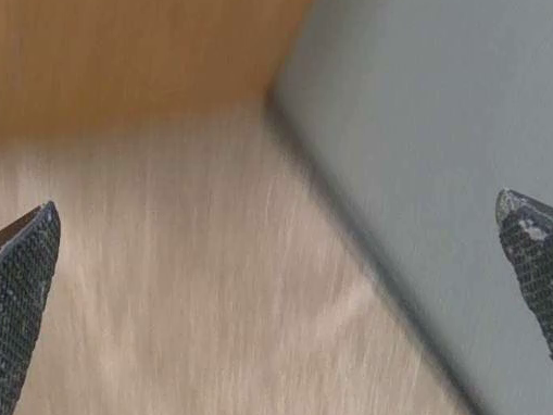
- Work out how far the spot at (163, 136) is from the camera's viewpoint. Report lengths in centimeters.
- Its depth is about 46.6 centimeters.
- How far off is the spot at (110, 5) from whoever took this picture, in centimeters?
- I'd say 36.5 centimeters.
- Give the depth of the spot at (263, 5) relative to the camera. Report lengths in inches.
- It's 19.2 inches away.
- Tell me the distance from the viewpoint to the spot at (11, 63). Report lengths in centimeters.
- Depth: 33.5 centimeters.
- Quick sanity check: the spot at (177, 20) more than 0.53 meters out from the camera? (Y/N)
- N
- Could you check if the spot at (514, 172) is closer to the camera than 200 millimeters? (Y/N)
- N
